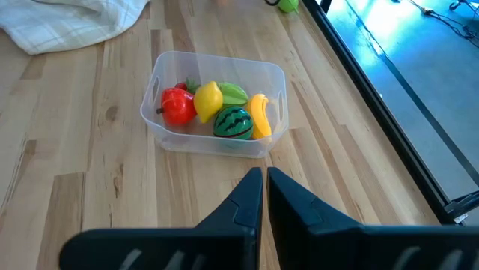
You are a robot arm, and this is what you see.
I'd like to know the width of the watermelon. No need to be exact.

6 cm

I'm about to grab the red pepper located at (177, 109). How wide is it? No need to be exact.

5 cm

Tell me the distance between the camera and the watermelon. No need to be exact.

35 cm

